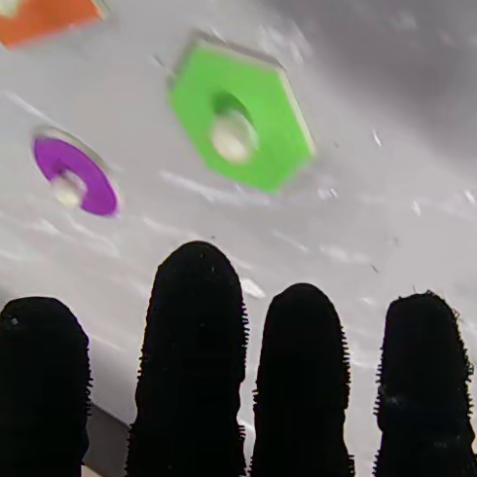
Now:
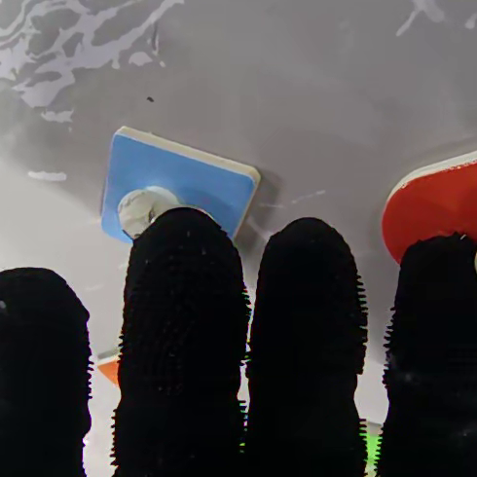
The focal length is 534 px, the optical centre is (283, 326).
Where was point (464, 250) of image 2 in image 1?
moved
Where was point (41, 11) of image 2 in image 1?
out of view
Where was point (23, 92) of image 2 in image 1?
out of view
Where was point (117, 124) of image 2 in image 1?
out of view
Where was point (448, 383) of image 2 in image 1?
moved
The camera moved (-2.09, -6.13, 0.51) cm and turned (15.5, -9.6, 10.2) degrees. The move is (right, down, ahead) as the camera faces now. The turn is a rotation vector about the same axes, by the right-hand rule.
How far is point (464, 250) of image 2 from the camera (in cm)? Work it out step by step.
Same point in image 1: it moved, so can't triangulate
Estimated depth ≈ 9.8 cm
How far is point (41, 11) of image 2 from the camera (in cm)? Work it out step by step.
Same point in image 1: out of view, so can't triangulate
Estimated depth ≈ 10.2 cm
